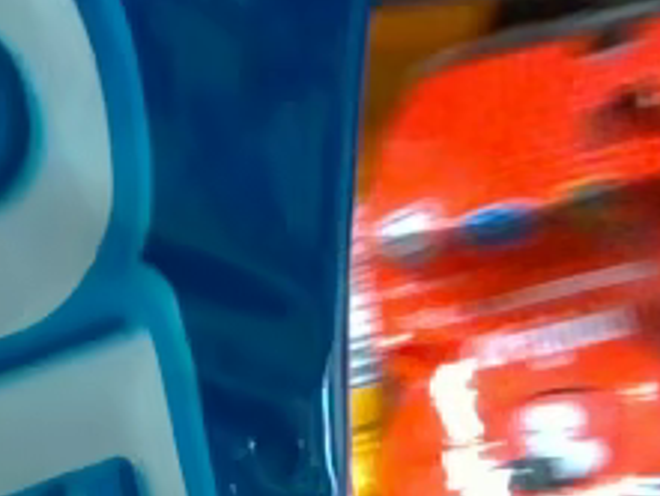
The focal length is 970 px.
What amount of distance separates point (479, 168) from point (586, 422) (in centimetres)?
4.2

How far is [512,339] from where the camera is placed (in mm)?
152

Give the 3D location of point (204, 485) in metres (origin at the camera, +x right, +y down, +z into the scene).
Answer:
(-0.009, 0.017, 0.070)

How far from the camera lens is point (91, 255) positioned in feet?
0.216

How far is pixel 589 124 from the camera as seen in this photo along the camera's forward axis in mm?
160

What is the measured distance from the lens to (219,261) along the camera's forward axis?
0.230ft

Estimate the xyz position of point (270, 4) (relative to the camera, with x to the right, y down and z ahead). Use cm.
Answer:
(-0.5, -1.7, 7.1)

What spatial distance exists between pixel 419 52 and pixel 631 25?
36 millimetres

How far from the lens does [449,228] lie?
15.0cm

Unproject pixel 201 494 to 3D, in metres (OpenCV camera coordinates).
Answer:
(-0.009, 0.018, 0.070)

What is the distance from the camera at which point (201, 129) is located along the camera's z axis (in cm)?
6.9

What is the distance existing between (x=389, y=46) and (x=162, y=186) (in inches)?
3.34

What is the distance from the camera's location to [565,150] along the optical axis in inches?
6.20

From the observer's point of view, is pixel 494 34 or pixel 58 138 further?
pixel 494 34

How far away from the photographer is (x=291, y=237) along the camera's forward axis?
73mm

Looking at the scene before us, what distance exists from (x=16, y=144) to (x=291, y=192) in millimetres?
20

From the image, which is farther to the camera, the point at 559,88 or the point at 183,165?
the point at 559,88

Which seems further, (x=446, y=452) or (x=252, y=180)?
(x=446, y=452)

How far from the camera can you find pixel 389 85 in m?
0.147

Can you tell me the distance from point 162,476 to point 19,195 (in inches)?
0.89
